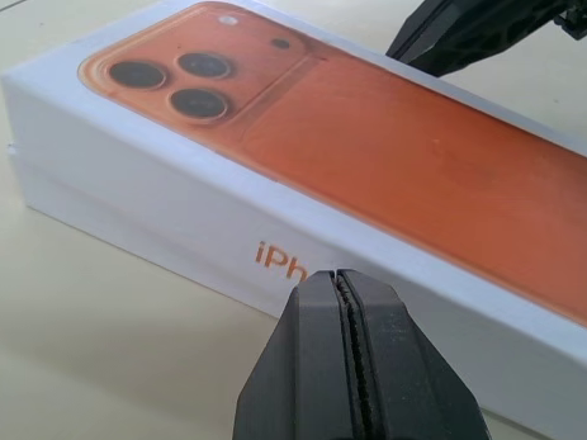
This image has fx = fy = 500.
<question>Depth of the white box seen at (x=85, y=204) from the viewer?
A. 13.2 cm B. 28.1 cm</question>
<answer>A</answer>
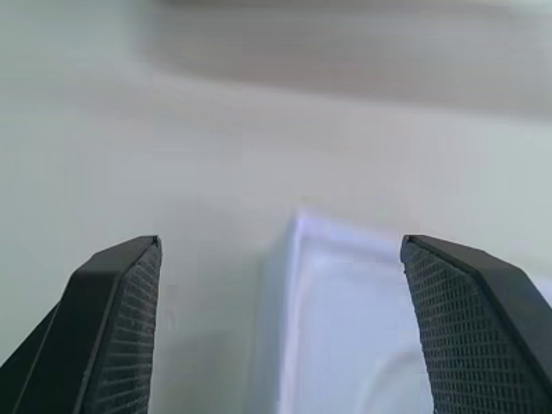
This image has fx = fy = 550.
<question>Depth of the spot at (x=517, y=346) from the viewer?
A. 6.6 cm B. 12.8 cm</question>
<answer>A</answer>
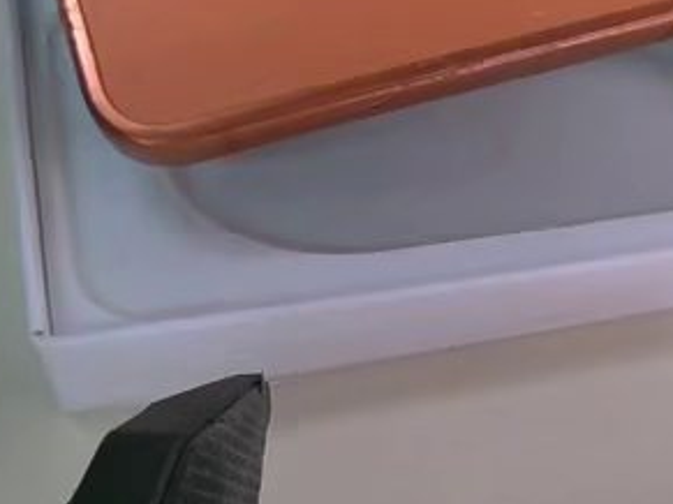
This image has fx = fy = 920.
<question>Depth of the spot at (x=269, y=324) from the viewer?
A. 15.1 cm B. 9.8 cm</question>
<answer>A</answer>
